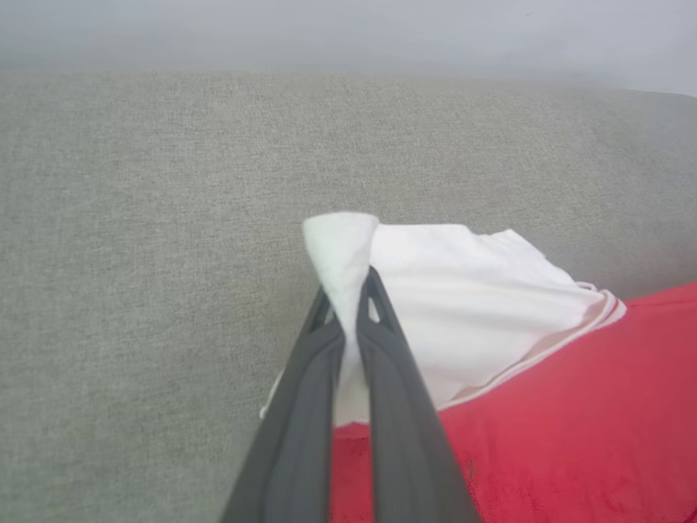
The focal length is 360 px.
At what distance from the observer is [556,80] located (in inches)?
22.44

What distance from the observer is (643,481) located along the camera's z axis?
210mm

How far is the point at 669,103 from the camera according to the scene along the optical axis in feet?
1.35

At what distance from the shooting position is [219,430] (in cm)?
18.1

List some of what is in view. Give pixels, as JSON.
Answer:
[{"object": "white cloth", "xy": [340, 247]}]

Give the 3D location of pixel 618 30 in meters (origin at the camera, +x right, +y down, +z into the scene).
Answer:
(0.414, -0.356, 0.499)

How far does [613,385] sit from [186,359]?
10.50 inches

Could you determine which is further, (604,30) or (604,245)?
(604,30)

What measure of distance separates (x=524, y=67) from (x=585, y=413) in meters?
0.53

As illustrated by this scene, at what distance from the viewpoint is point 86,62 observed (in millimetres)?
394

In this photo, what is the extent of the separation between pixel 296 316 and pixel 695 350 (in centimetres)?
30.3

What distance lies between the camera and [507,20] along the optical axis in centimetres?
45.1

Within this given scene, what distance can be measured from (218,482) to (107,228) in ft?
0.49

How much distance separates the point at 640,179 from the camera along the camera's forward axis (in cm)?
32.4

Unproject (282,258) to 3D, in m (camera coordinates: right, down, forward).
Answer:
(-0.040, -0.003, 0.220)

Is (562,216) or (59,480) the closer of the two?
(59,480)

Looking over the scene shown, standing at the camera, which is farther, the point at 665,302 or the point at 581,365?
the point at 665,302

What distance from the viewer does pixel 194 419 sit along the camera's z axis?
0.591 ft
